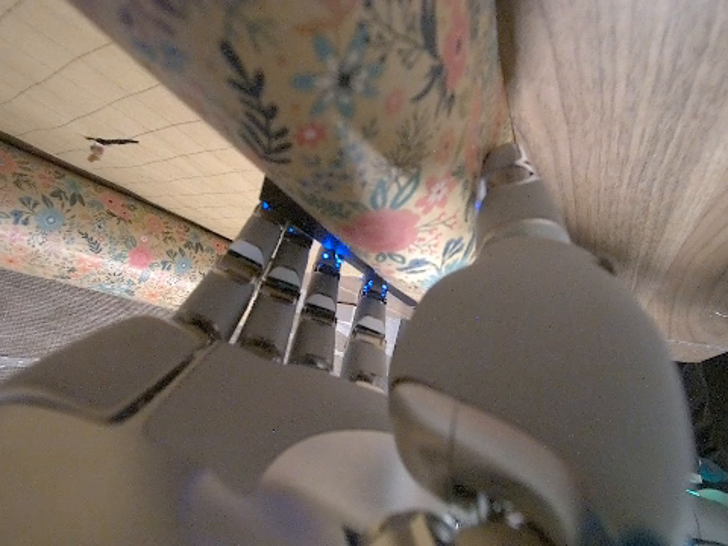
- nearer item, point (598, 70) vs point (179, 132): point (598, 70)
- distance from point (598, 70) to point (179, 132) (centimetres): 17.0
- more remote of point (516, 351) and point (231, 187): point (231, 187)
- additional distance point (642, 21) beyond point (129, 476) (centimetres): 3.7
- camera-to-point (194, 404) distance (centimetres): 6.0
